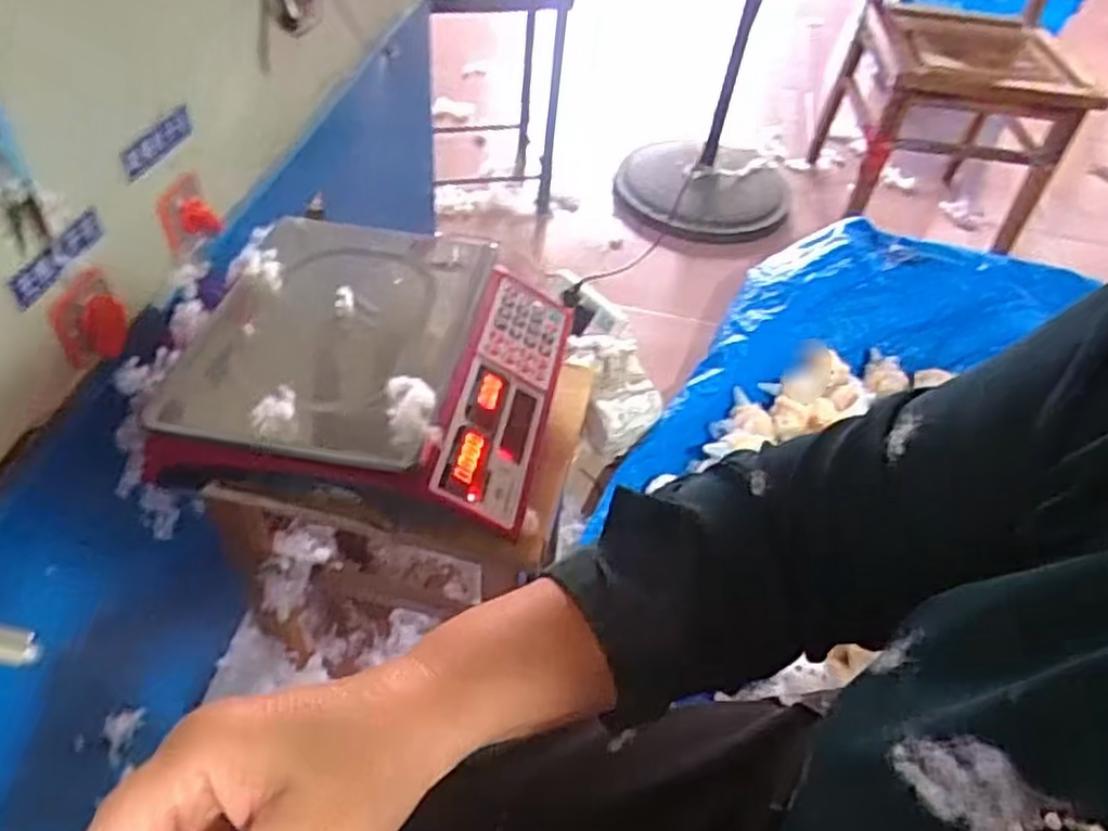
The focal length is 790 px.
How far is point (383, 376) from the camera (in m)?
0.681
